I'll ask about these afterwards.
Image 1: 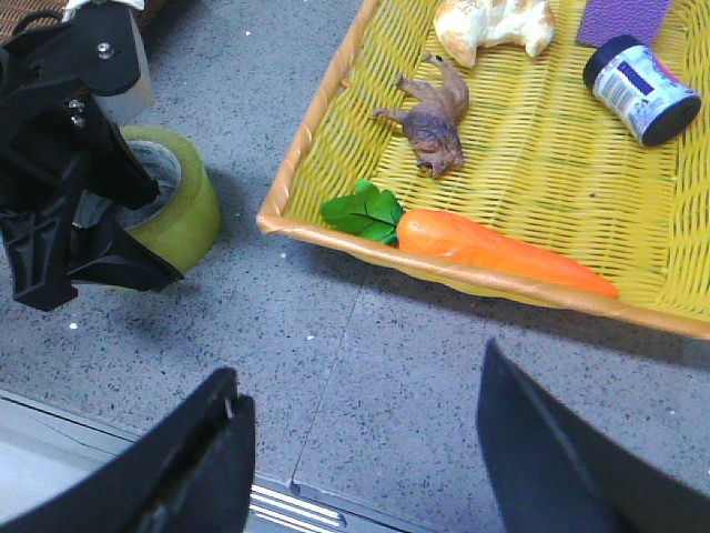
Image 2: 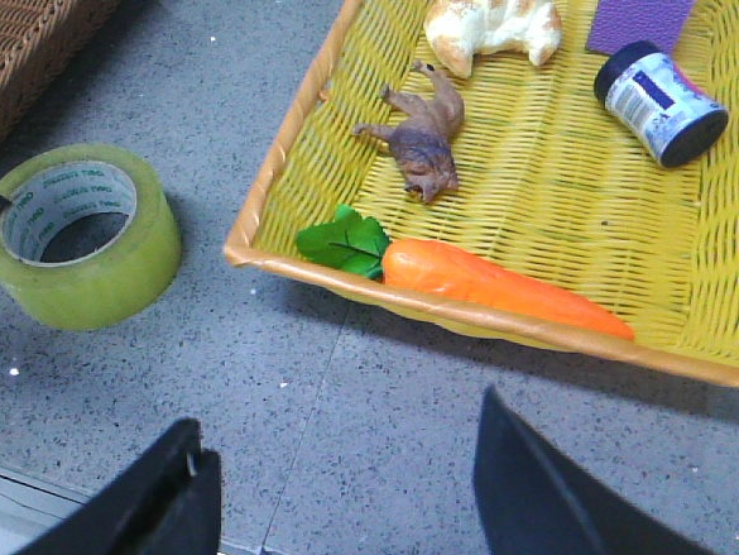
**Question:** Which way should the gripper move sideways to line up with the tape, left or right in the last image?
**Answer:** left

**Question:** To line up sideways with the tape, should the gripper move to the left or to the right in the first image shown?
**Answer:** left

